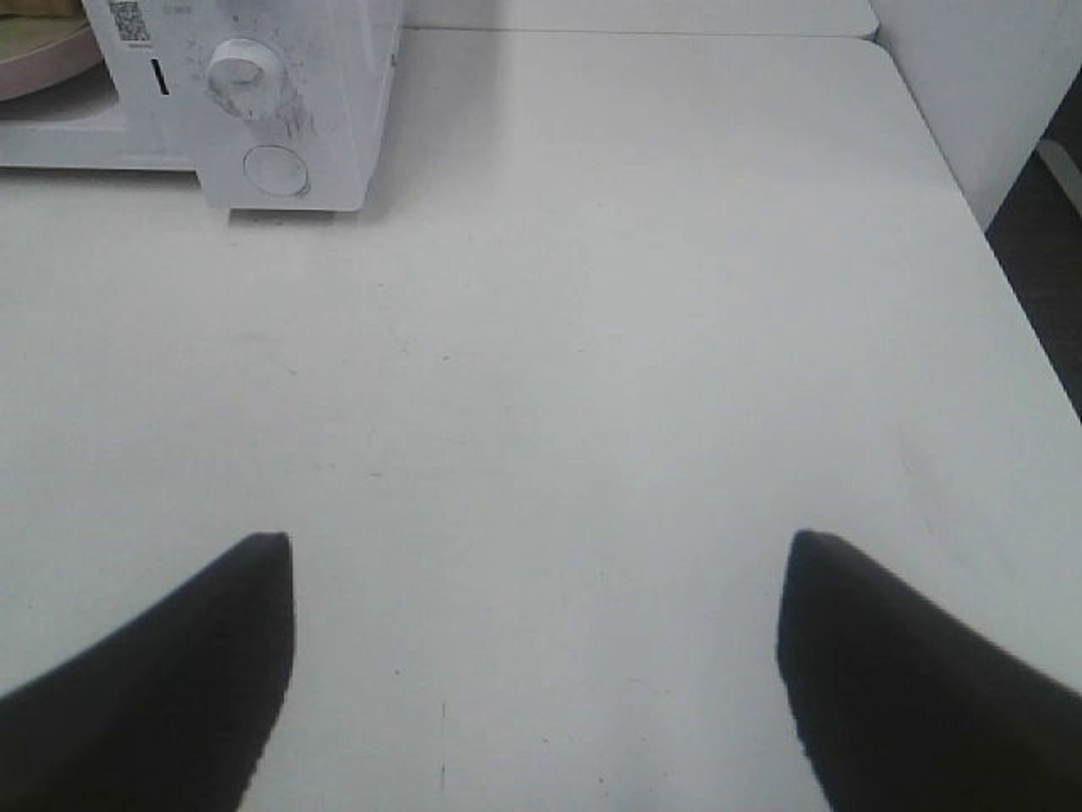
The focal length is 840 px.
Would the round button at <276, 170> go between two walls 0.053 m apart? Yes or no? -> yes
Distance of the round button at <276, 170> from the lens? Give it in m. -> roughly 0.486 m
How far away does the microwave sit from the point where this was shot? Give it in m. -> roughly 0.432 m
